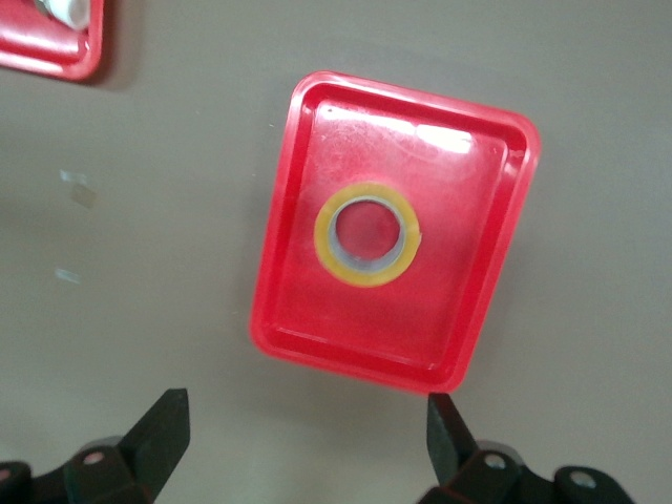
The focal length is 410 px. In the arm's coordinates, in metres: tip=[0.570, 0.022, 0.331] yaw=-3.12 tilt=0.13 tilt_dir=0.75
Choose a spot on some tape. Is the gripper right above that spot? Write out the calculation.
Tape: pixel (353, 270)
Where the gripper would land: (353, 248)
Offset right in the image ~ 0.001 m
Offset up in the image ~ -0.023 m
Image right, in the arm's axes = (cos(yaw), sin(yaw)) = (cos(-3.12), sin(-3.12)) = (-1.000, -0.022)
Image up, in the arm's axes = (-sin(yaw), cos(yaw)) = (0.022, -1.000)
Move = offset right * image right + offset up * image up = 0.001 * (-1.000, -0.022) + (-0.023) * (0.022, -1.000) = (-0.002, 0.023) m
New position = tip + move = (0.570, 0.022) + (-0.002, 0.023) = (0.568, 0.045) m
Length of the move = sqrt((-0.002)**2 + 0.023**2) = 0.023 m
Lined up (within 0.02 m)? 0.023 >= 0.02, so no
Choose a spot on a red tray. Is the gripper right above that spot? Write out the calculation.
Red tray: pixel (383, 162)
Where the gripper would land: (353, 248)
Offset right in the image ~ 0.035 m
Offset up in the image ~ 0.099 m
Image right, in the arm's axes = (cos(yaw), sin(yaw)) = (cos(-3.12), sin(-3.12)) = (-1.000, -0.022)
Image up, in the arm's axes = (-sin(yaw), cos(yaw)) = (0.022, -1.000)
Move = offset right * image right + offset up * image up = 0.035 * (-1.000, -0.022) + 0.099 * (0.022, -1.000) = (-0.033, -0.100) m
New position = tip + move = (0.570, 0.022) + (-0.033, -0.100) = (0.537, -0.078) m
Length of the move = sqrt((-0.033)**2 + (-0.100)**2) = 0.105 m
Lined up (within 0.02 m)? 0.105 >= 0.02, so no
